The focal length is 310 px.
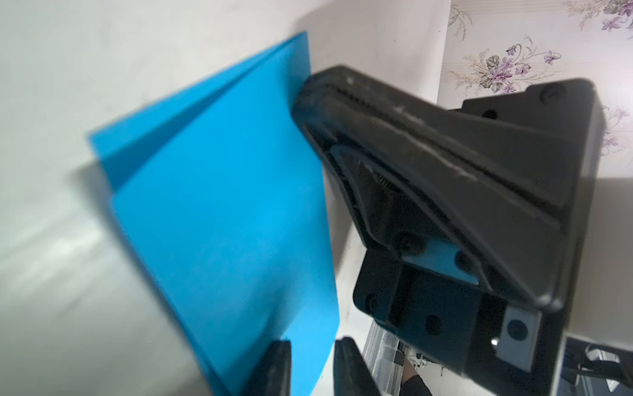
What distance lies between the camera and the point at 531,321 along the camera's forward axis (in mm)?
97

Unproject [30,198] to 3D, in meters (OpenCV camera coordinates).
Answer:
(-0.031, 0.000, 0.033)

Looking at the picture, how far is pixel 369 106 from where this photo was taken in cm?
7.9

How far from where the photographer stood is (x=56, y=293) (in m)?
0.038

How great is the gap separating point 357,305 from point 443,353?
3.8 cm

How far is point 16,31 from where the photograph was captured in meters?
0.028

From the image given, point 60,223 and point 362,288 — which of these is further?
point 362,288

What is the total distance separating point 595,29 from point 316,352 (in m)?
0.731

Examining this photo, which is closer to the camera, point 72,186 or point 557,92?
point 72,186

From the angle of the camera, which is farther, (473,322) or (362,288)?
(362,288)

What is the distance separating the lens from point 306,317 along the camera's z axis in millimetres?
118

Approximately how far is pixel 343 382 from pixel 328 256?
0.052m

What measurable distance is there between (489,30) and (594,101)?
635 millimetres

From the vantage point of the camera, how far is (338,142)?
0.273ft

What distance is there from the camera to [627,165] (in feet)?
2.114

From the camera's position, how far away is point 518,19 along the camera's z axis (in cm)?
57.6

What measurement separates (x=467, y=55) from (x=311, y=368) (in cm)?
70.1

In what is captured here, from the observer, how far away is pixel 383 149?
0.078 metres

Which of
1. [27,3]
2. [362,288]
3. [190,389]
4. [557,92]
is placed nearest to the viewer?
[27,3]

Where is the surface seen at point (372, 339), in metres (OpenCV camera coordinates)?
(0.059, 0.139, 0.335)

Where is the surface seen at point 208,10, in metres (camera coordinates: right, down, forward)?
(-0.016, -0.027, 0.045)

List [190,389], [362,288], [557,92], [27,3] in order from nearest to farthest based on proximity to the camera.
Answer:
[27,3] < [190,389] < [557,92] < [362,288]
